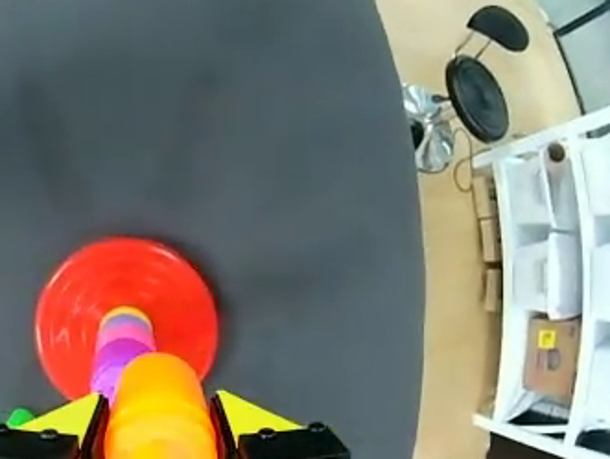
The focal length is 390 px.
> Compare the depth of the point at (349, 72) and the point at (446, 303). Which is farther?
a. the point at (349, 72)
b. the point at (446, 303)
b. the point at (446, 303)
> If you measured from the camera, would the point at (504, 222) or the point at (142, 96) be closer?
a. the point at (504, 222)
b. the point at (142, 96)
b. the point at (142, 96)
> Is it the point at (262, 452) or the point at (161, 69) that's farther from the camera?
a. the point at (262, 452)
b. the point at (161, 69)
b. the point at (161, 69)
